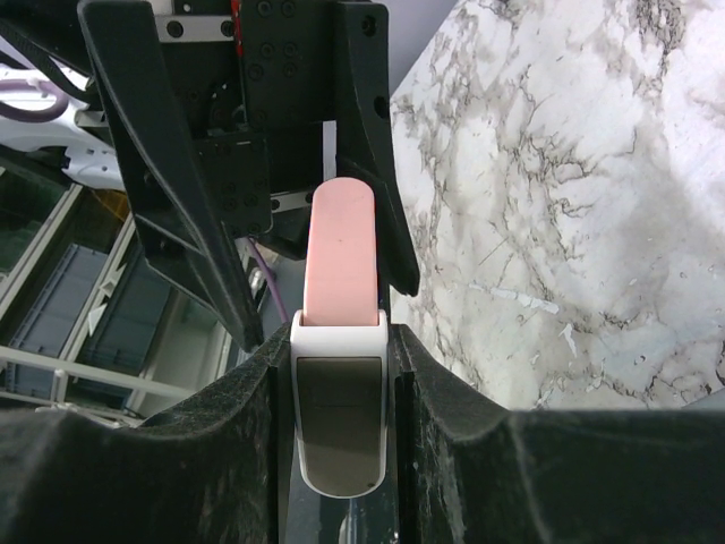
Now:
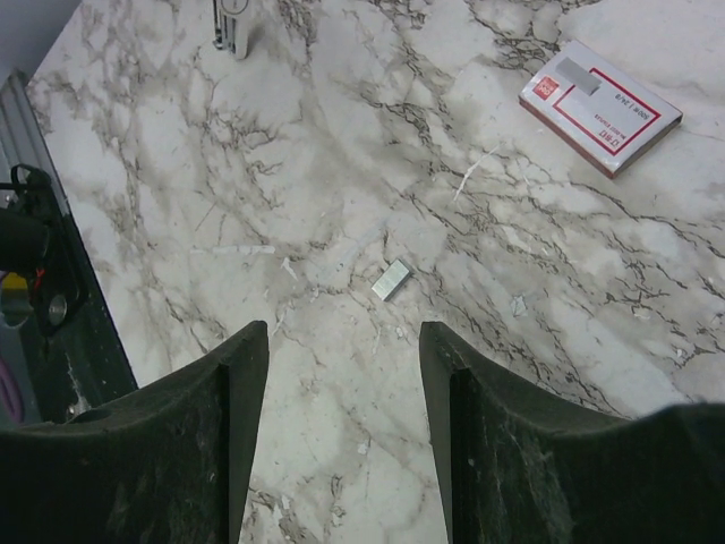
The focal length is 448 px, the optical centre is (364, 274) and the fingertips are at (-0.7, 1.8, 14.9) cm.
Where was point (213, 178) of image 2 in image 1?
[510, 211]
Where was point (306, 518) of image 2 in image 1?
out of view
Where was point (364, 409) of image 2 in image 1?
out of view
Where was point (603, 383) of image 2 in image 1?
out of view
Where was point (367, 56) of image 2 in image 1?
out of view
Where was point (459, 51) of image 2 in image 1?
out of view
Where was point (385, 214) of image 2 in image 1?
out of view
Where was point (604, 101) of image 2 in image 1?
out of view
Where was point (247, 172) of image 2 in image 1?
[548, 210]
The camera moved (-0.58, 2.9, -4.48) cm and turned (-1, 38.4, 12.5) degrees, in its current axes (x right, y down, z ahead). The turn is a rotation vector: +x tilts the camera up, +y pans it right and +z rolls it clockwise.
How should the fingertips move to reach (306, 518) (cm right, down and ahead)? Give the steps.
In image 1: out of view, so can't triangulate
Depth by eye: about 27.4 cm
Right of the camera: about -3.6 cm
Down from the camera: about 15.1 cm
Offset = (right, down, depth) - fingertips = (-3.6, 15.1, 27.4) - (-0.7, 1.8, 14.9) = (-2.9, 13.3, 12.5) cm
If I closed now, would that point be between the fingertips? no
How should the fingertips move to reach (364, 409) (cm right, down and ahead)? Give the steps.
In image 1: out of view, so can't triangulate
Depth by eye: about 26.8 cm
Right of the camera = (x - centre x) * depth / focal length = (364 - 364) * 26.8 / 448 = 0.0 cm
Down from the camera = (y - centre y) * depth / focal length = (409 - 274) * 26.8 / 448 = 8.1 cm
Offset = (right, down, depth) - fingertips = (0.0, 8.1, 26.8) - (-0.7, 1.8, 14.9) = (0.7, 6.3, 11.9) cm
If I closed now, would that point be between the fingertips? no
